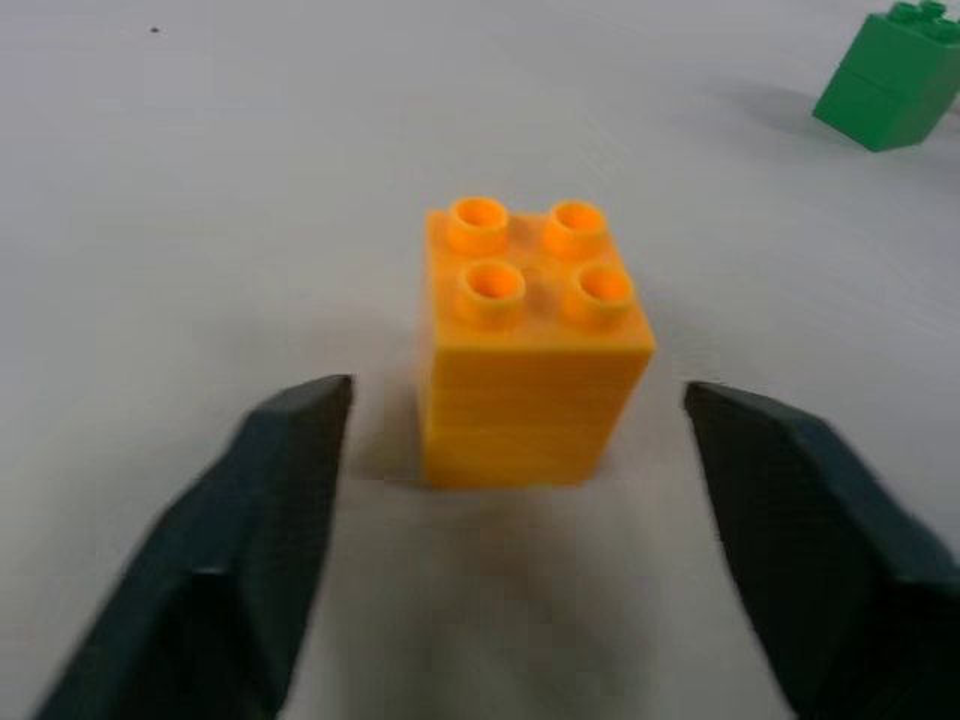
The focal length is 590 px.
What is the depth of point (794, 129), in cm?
24.3
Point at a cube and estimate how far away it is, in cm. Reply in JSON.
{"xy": [528, 353], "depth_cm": 9.2}
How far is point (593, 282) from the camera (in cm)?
10.0
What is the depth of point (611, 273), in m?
0.100
